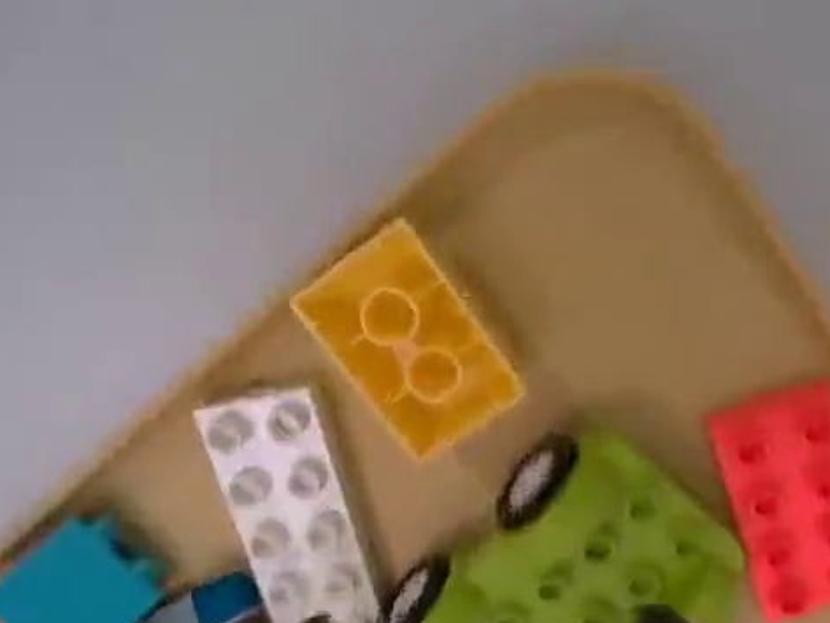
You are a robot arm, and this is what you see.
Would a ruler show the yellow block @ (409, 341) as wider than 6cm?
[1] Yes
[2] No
2
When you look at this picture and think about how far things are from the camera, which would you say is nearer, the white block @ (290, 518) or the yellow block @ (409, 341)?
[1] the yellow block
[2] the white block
1
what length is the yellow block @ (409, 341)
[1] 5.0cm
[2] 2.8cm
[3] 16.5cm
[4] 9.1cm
1
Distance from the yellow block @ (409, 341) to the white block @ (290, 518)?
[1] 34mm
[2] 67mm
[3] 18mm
2
